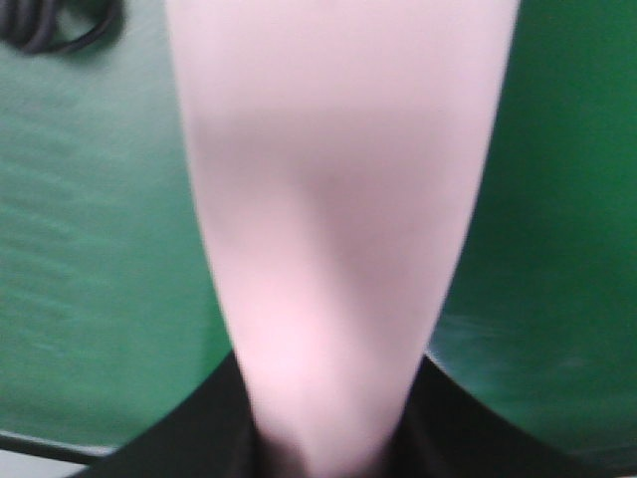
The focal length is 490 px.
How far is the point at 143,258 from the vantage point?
0.216m

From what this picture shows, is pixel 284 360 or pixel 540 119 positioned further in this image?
pixel 540 119

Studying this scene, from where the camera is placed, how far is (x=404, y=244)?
0.246 feet

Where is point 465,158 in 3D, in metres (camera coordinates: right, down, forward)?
(0.024, -0.011, 0.082)

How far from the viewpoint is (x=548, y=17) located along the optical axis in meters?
0.183

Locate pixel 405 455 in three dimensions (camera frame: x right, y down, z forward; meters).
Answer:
(0.012, 0.031, 0.066)

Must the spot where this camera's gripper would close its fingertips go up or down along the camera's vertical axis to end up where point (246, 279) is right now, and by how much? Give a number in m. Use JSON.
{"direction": "up", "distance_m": 0.021}

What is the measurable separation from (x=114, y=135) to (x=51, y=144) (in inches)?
1.04

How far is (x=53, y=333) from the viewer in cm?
22.9

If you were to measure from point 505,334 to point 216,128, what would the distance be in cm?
19.5

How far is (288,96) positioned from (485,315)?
18.5cm

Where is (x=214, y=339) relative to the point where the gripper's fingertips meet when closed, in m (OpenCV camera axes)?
(-0.048, 0.024, 0.109)

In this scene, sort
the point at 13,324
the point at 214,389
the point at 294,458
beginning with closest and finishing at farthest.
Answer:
the point at 294,458 < the point at 214,389 < the point at 13,324

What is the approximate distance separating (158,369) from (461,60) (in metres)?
0.211

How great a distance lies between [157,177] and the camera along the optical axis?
20.5 cm

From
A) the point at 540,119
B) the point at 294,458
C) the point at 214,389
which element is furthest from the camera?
the point at 540,119

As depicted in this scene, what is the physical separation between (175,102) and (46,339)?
128mm

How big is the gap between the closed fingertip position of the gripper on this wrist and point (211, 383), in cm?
3.9

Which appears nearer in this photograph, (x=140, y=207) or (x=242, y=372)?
(x=242, y=372)

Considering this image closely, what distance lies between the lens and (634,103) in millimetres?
192

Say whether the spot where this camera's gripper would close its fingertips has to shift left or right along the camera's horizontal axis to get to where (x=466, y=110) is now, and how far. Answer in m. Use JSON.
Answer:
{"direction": "right", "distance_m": 0.023}

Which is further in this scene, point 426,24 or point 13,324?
point 13,324

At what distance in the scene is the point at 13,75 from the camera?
193 millimetres

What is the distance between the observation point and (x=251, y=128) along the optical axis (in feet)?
0.231

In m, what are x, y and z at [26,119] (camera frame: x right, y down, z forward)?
(-0.117, -0.041, 0.198)

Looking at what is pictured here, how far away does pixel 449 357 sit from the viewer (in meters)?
0.232
